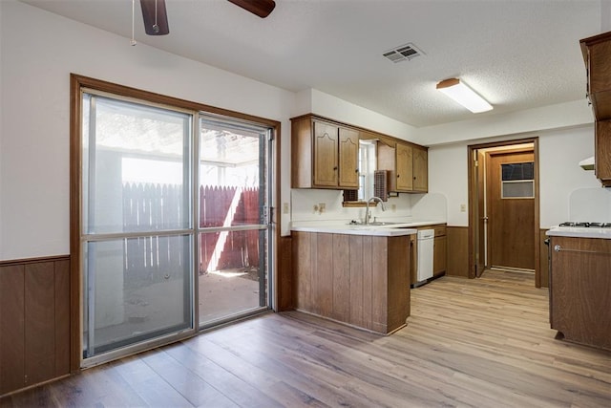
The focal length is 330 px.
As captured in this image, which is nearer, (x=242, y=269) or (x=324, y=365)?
(x=324, y=365)

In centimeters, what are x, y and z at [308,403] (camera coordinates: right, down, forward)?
(2, 115, 192)

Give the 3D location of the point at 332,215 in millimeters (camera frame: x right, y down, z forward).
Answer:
(347, 146, 4246)

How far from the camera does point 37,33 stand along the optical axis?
7.20 ft

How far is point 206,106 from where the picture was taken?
3.05m

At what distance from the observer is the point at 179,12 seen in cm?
224

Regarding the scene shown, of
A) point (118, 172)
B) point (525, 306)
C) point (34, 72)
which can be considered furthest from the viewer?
point (525, 306)

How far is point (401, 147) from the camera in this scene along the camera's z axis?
16.6ft

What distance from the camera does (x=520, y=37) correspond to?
2.58 metres

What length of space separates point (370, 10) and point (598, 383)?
281 cm

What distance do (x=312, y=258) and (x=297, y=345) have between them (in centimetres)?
100

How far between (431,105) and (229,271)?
10.6 ft

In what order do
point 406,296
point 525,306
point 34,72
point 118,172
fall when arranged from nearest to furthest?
point 34,72
point 118,172
point 406,296
point 525,306

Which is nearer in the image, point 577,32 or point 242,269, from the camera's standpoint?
point 577,32

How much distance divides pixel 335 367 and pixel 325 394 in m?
0.35

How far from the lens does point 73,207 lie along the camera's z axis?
2318 millimetres

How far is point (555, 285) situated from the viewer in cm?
282

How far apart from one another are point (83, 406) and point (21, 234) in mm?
1131

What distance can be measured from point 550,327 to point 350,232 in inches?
75.8

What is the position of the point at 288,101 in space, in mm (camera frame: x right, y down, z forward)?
(-190, -1159, 3779)

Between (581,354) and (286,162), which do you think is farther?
(286,162)

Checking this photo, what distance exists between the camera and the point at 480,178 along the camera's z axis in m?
5.71

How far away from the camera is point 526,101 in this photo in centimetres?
418
